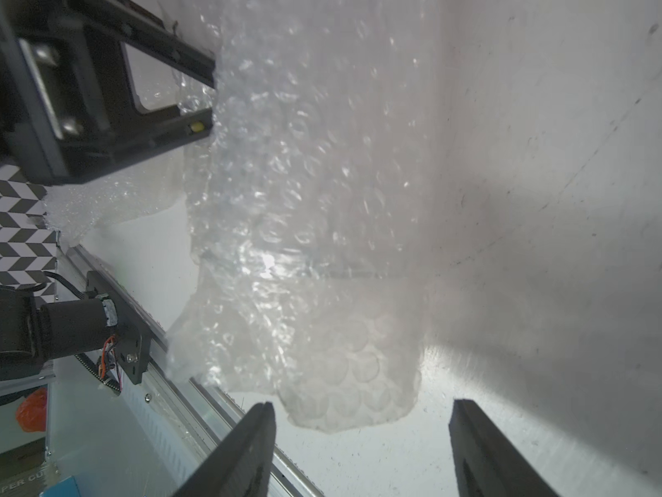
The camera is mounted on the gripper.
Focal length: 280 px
Question: camera to pixel (646,78) distance pls
[A] 9.2 cm
[B] 2.5 cm
[C] 4.8 cm
Answer: A

Question: depth of pixel (415,359)
[A] 23.3 cm
[B] 13.4 cm
Answer: B

Question: Out of pixel (99,249) and pixel (281,453), which one is the farther away?
[A] pixel (99,249)
[B] pixel (281,453)
Answer: A

Question: pixel (78,370) further from lens than pixel (425,423)
[A] Yes
[B] No
Answer: A

Question: Looking at this photo, what's the depth of pixel (18,160)?
[A] 10.0 cm
[B] 6.5 cm
Answer: A

